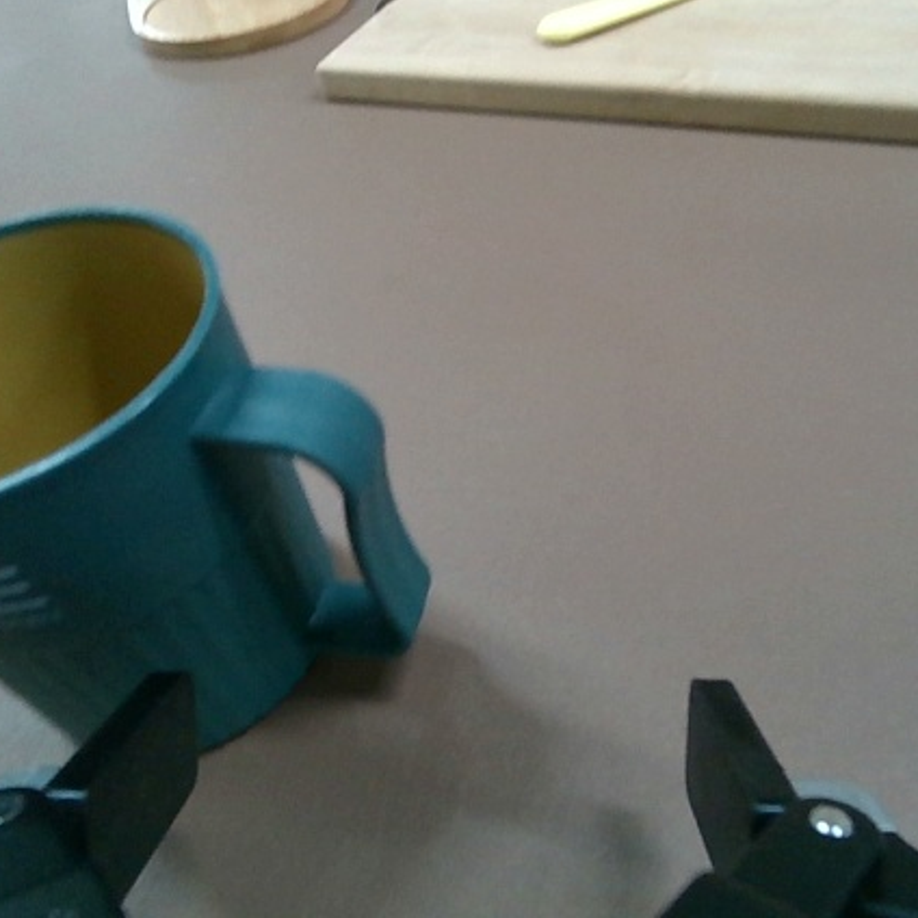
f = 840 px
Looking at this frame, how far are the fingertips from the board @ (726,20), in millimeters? 352 mm.
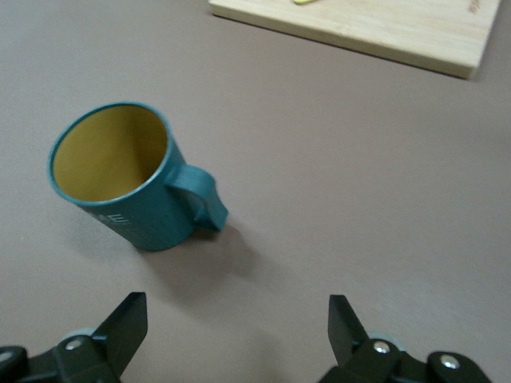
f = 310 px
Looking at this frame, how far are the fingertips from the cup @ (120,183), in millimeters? 161 mm.
